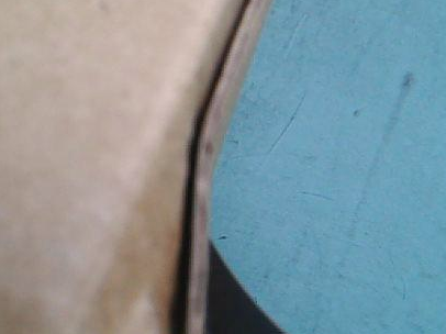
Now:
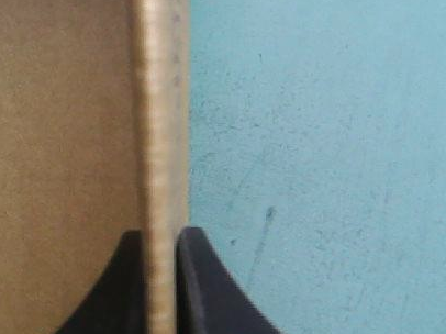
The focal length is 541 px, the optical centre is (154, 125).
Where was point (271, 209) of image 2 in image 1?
[409, 76]
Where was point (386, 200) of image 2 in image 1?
out of view
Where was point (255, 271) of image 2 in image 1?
[383, 153]
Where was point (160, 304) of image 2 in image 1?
moved
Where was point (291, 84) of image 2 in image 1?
out of view
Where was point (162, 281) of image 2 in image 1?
moved
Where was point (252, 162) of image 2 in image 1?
[387, 12]
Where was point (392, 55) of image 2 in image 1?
out of view
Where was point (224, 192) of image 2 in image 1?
[348, 49]
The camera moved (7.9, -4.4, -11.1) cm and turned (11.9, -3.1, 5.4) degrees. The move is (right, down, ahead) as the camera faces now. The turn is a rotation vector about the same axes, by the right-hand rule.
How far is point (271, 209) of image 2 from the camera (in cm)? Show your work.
In image 1: (409, 76)
Lens distortion: small
Without the rotation = (409, 76) rotated by (-11.9, 3.1, -5.4) degrees = (445, 163)
Shift in x = 445 - 271 = 174 px
Pixels from centre = 445 - 154 = 291 px
Depth = (focal length * move right - pixels from centre * move ahead) / shift = (541 * 7.9 - 291 * (-11.1)) / 174 = (4273.9 - (-3230.1)) / 174 = 7504 / 174 = 43.1 cm
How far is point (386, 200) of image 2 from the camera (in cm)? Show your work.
In image 1: out of view, so can't triangulate
Depth ≈ 43.0 cm
